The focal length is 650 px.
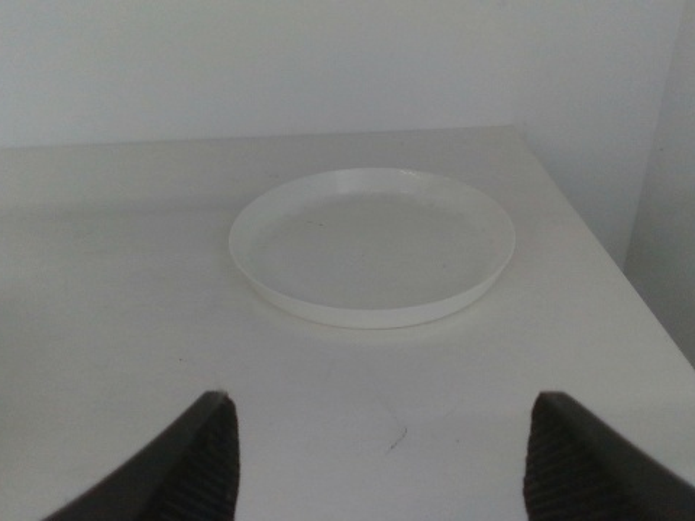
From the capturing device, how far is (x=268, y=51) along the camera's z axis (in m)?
0.582

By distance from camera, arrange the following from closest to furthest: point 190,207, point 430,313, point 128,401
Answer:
1. point 128,401
2. point 430,313
3. point 190,207

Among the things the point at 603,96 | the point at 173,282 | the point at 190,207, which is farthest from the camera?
the point at 603,96

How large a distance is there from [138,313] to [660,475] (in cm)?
34.8

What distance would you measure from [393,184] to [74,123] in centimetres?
31.4

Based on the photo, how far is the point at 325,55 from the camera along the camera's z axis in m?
0.586

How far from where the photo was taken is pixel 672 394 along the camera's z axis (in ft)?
1.047

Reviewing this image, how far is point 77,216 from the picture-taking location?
50.2cm

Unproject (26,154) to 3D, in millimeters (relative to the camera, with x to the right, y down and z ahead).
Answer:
(-297, -99, 606)

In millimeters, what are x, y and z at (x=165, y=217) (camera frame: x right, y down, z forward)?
(-138, -32, 495)

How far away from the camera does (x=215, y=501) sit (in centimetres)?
10.0

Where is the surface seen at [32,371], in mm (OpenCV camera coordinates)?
(-169, 60, 352)

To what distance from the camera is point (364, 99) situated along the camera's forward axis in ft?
1.999

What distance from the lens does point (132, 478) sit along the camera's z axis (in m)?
0.084

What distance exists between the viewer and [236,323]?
1.247 feet

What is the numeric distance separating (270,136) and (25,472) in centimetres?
40.2

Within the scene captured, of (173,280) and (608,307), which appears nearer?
(608,307)

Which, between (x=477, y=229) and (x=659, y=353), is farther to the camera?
(x=477, y=229)

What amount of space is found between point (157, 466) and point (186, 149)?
1.800ft

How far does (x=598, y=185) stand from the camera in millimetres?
671

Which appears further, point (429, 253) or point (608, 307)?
point (429, 253)

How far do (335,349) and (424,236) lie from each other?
0.129 m

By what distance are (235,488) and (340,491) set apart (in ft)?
0.573
